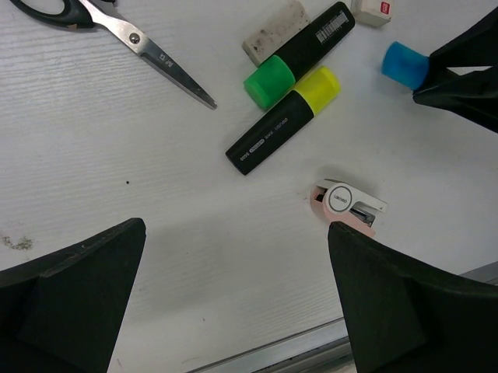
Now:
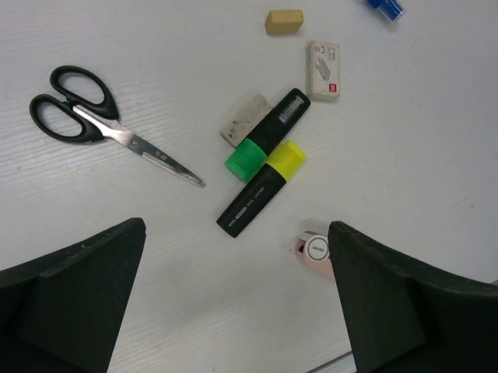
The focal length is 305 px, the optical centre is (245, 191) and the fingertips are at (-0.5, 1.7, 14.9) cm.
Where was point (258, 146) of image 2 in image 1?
[288, 66]
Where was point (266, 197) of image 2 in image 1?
[288, 130]
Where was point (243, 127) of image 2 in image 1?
[271, 40]
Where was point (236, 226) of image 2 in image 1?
[248, 161]
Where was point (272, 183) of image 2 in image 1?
[298, 115]
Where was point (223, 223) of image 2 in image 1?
[234, 156]
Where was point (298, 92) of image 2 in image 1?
[343, 6]
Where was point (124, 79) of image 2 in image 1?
out of view
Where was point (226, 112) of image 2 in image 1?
[253, 17]
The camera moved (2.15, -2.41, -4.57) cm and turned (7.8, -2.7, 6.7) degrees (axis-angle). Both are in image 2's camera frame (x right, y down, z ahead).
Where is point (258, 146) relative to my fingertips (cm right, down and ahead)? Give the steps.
Match in image 1: (288, 66)
Lens distortion: small
Without the rotation = (288, 66) rotated by (-7.8, 2.7, -6.7) degrees = (288, 107)
Disparity in y = 107 - 146 = -39 px
Pixels from centre = 107 - 191 = -84 px
Depth = (focal length * move down - pixels from centre * move ahead) / disparity = (305 * (-2.41) - (-84) * (-4.57)) / (-39) = (-735.05 - 383.88) / (-39) = -1118.93 / (-39) = 28.7 cm
Right of the camera = (x - centre x) * depth / focal length = (258 - 245) * 28.7 / 305 = 1.2 cm
Down from the camera = (y - centre y) * depth / focal length = (146 - 191) * 28.7 / 305 = -4.2 cm
Offset = (right, down, depth) - fingertips = (1.2, -4.2, 28.7) - (-0.5, 1.7, 14.9) = (1.7, -5.9, 13.8) cm
Is that point where the fingertips would close? no
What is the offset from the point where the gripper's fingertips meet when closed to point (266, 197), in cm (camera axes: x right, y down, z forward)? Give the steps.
Match in image 1: (288, 130)
Lens distortion: small
Without the rotation = (288, 130) rotated by (-7.8, 2.7, -6.7) degrees = (297, 167)
Disparity in x = 297 - 266 = 31 px
Pixels from centre = 297 - 245 = 52 px
Depth = (focal length * move right - pixels from centre * move ahead) / disparity = (305 * 2.15 - 52 * (-4.57)) / 31 = (655.75 - (-237.64)) / 31 = 893.39 / 31 = 28.8 cm
Right of the camera = (x - centre x) * depth / focal length = (266 - 245) * 28.8 / 305 = 2.0 cm
Down from the camera = (y - centre y) * depth / focal length = (197 - 191) * 28.8 / 305 = 0.6 cm
Offset = (right, down, depth) - fingertips = (2.0, 0.6, 28.8) - (-0.5, 1.7, 14.9) = (2.5, -1.1, 13.9) cm
Is that point where the fingertips would close? no
